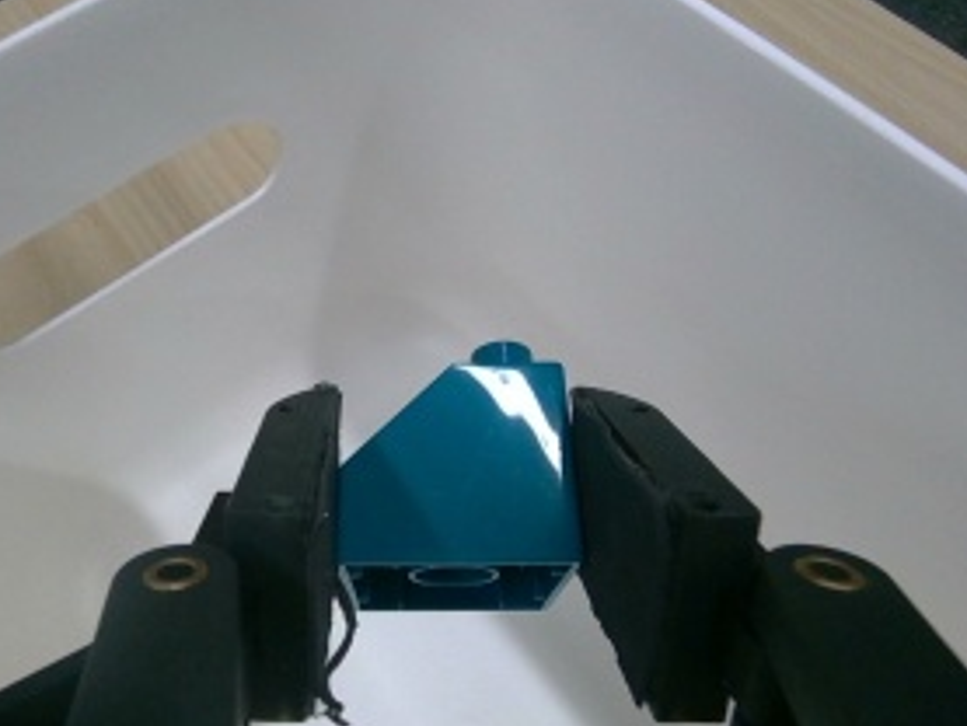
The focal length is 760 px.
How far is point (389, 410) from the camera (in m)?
0.25
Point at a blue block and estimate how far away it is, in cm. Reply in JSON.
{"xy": [459, 532], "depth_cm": 9.7}
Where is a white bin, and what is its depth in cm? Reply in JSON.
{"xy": [574, 179], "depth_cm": 16.4}
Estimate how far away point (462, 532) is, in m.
0.10
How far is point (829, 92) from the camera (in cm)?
10.8
